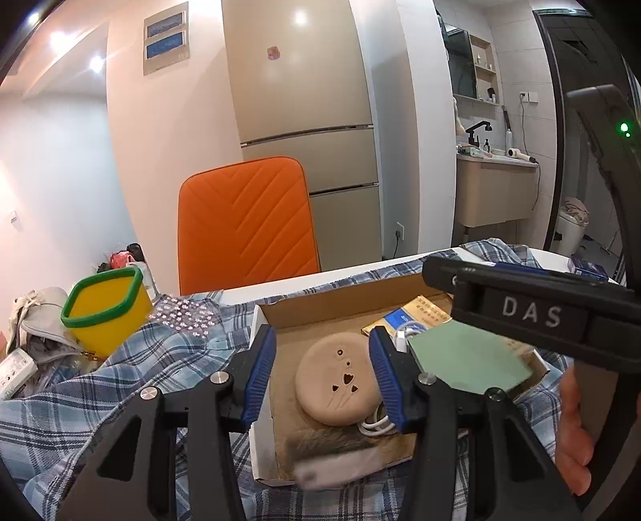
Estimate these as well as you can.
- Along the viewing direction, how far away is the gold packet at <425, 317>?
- about 9.4 inches
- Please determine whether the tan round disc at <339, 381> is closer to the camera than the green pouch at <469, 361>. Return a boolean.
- false
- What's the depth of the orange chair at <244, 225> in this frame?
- about 20.9 inches
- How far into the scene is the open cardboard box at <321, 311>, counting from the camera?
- about 10.9 inches
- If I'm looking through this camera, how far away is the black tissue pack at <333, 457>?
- about 5.7 inches
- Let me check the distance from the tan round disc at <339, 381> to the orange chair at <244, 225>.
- about 17.3 inches
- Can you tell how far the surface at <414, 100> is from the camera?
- about 34.7 inches
